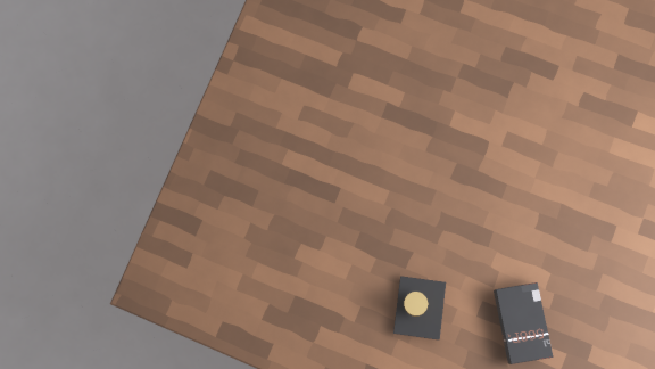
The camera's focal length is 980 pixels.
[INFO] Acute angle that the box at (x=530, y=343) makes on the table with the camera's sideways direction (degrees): 81°
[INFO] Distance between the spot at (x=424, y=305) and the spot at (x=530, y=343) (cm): 12 centimetres
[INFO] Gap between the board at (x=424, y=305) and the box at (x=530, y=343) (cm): 5 centimetres
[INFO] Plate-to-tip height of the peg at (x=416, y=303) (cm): 3 centimetres
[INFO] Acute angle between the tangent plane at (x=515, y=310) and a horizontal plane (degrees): 0°
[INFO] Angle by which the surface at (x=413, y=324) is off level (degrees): 0°
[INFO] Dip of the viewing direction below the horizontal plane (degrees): 80°
